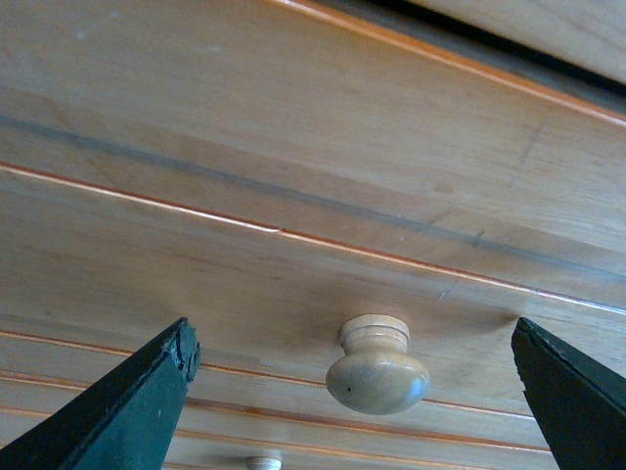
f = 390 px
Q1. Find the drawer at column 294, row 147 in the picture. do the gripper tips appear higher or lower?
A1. Lower

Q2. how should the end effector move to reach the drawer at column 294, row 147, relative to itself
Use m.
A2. Left: 0.011 metres, then up: 0.051 metres, then back: 0.013 metres

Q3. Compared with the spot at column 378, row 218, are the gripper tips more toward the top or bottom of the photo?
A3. Bottom

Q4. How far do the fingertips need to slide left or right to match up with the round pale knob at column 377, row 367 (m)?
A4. Right: 0.007 metres

